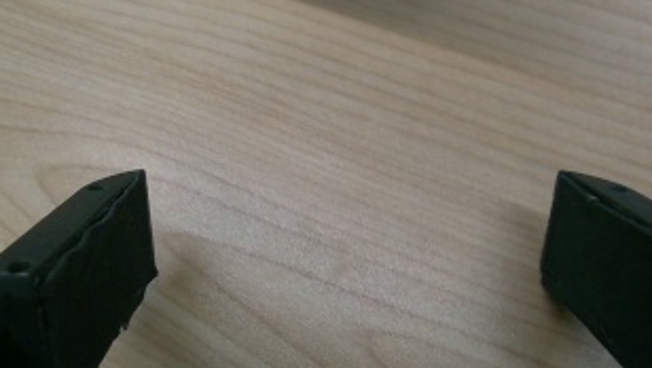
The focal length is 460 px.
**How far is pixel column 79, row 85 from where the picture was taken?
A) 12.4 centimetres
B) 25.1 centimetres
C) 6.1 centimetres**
A) 12.4 centimetres

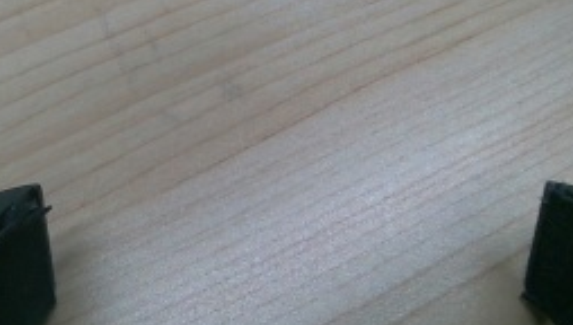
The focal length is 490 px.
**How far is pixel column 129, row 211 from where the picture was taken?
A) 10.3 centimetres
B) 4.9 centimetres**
A) 10.3 centimetres

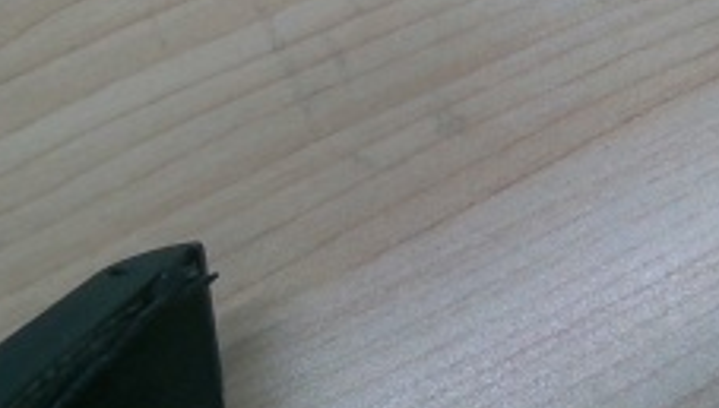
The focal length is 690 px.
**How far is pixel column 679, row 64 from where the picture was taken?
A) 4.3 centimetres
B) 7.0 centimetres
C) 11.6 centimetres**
C) 11.6 centimetres

